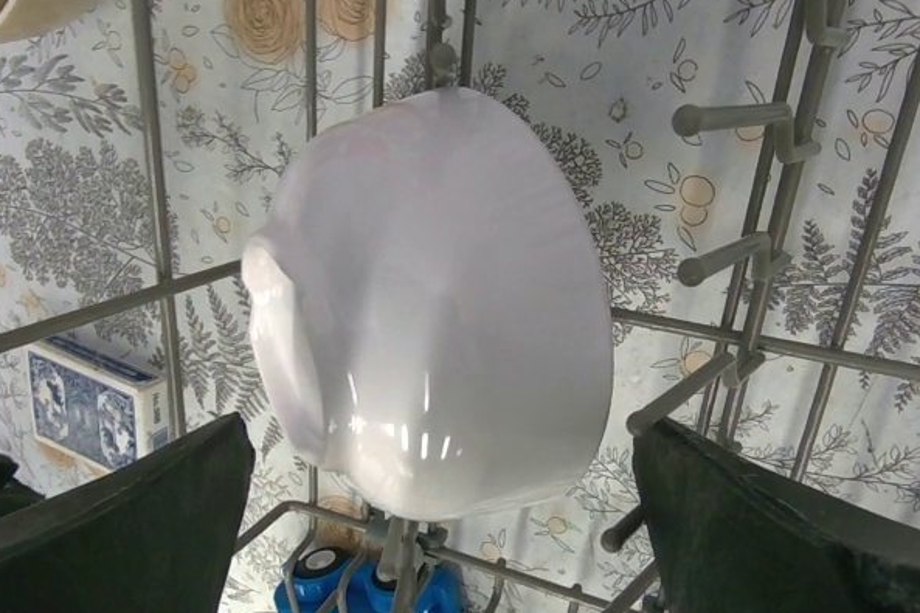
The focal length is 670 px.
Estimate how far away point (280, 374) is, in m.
0.162
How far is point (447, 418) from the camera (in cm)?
13.6
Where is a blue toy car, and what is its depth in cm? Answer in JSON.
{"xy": [320, 568], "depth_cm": 33.4}
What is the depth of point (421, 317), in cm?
13.2
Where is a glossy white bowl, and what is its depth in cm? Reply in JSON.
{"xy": [421, 270], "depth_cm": 13.2}
